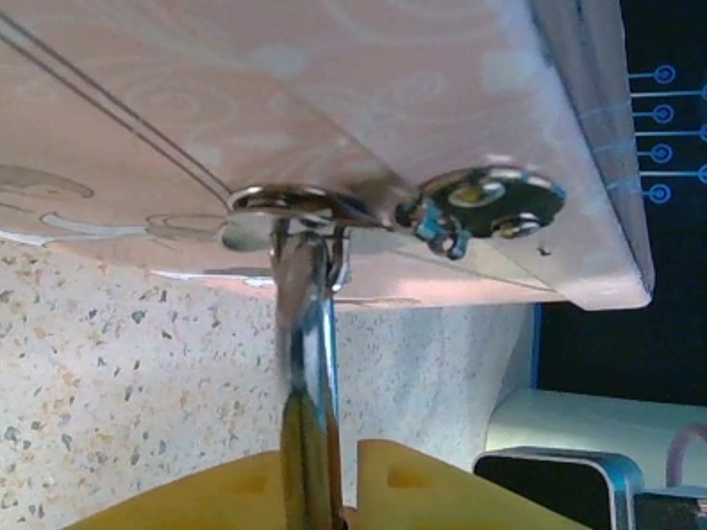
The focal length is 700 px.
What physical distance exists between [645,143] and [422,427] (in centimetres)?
41.5

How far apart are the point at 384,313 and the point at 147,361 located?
0.488 ft

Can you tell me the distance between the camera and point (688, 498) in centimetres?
18.8

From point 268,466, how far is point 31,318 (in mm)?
80

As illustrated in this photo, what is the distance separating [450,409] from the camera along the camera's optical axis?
40.0 cm

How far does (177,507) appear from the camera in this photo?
72 millimetres

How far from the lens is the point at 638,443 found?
0.44m

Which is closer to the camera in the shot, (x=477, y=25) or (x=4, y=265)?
(x=477, y=25)

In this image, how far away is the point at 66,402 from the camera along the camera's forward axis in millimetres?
148

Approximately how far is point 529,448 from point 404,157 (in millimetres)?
174

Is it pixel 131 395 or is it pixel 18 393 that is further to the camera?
pixel 131 395

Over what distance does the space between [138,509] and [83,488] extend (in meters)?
0.10

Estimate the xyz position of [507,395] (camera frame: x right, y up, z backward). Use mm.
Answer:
(113, -95, -525)

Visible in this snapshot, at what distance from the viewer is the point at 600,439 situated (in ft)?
1.49

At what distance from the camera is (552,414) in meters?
0.48

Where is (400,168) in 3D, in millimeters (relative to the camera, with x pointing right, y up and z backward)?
(4, 8, -61)

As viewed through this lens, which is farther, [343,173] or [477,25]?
[343,173]

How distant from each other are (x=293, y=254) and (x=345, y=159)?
0.036 ft

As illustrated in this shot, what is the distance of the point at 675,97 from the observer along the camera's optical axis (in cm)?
63.3

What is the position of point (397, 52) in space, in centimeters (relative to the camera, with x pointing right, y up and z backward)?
(0.3, 1.3, -4.3)

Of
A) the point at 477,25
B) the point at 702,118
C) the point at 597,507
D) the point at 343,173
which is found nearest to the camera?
the point at 477,25

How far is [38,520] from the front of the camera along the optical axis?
14.4 cm

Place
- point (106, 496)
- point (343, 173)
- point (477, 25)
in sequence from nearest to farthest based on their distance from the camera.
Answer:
point (477, 25)
point (343, 173)
point (106, 496)
